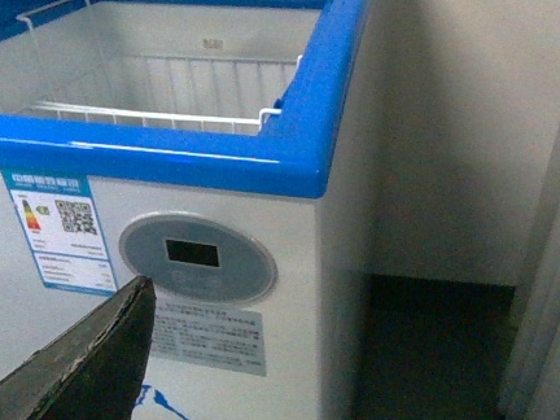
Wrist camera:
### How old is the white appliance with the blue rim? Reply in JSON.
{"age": null, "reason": "can't tell from the photo"}

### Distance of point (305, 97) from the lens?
0.354 m.

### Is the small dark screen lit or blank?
The small dark screen looks blank.

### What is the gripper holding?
The gripper doesn't appear to be holding anything.

